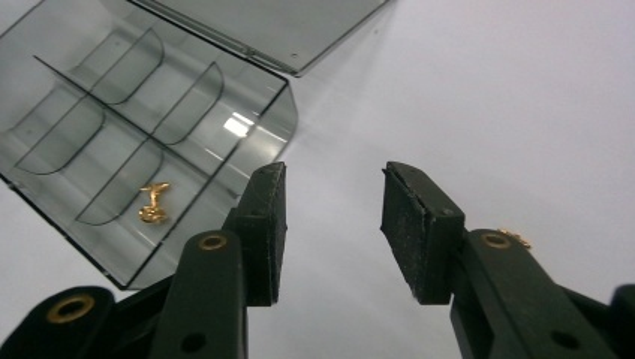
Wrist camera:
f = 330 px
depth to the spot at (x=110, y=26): 9.8 in.
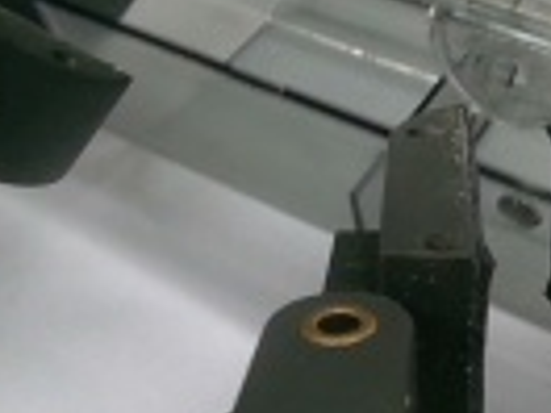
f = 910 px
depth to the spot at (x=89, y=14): 6.0 in.
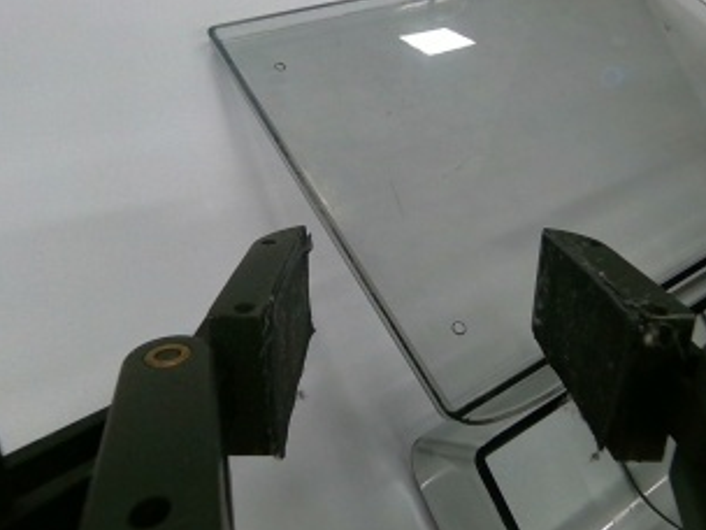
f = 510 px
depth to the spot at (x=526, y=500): 5.3 in.
